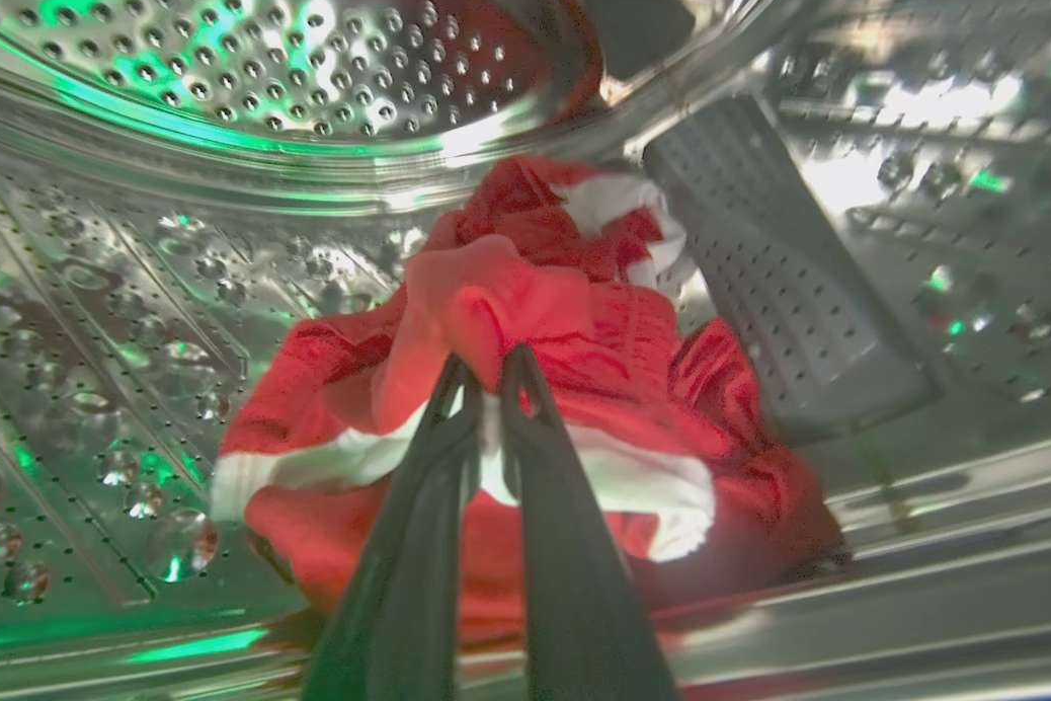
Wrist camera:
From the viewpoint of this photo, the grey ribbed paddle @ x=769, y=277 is 0.23 metres away.
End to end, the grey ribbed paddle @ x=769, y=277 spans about 0.18 metres.
